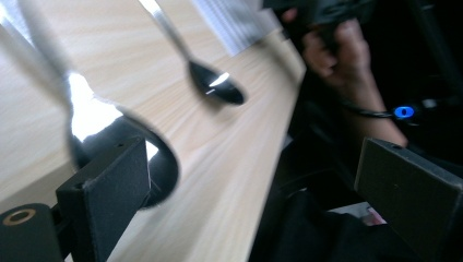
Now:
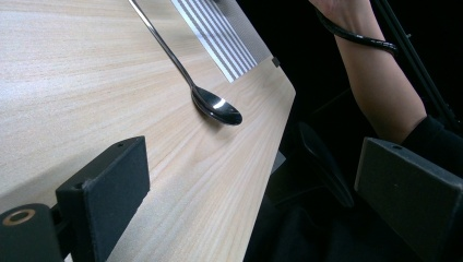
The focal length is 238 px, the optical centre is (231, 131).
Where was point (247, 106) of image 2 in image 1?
[251, 83]
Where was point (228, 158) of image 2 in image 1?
[230, 144]
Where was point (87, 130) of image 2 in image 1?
[46, 113]
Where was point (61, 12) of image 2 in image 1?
out of view
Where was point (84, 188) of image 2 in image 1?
on the gripper
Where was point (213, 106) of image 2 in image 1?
[210, 84]
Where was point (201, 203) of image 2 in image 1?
[197, 199]
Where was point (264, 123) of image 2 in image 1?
[270, 103]
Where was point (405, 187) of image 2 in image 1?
on the gripper
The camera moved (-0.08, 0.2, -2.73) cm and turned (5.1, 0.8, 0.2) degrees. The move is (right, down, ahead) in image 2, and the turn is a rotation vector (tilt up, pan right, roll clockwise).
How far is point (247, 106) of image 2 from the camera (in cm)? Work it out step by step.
Same point in image 1: (251, 83)
Lens distortion: small
With the camera's turn undone = (251, 83) rotated by (-5.1, -0.8, -0.2) degrees = (247, 105)
Parallax in y = 105 − 106 = -1 px, too small to triangulate
Depth ≈ 28.3 cm
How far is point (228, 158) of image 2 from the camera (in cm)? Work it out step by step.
Same point in image 1: (230, 144)
Lens distortion: small
With the camera's turn undone = (230, 144) rotated by (-5.1, -0.8, -0.2) degrees = (227, 165)
Parallax in y = 165 − 158 = 7 px, too small to triangulate
Depth ≈ 19.9 cm
